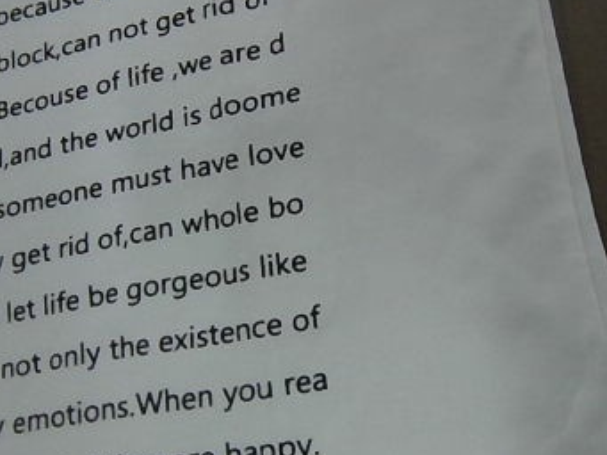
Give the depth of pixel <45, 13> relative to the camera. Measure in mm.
377
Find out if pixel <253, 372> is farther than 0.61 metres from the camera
Nope.
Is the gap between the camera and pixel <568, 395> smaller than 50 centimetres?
Yep.
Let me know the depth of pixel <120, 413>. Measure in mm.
328
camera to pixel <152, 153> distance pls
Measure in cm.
34.5
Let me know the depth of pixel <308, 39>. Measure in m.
0.329
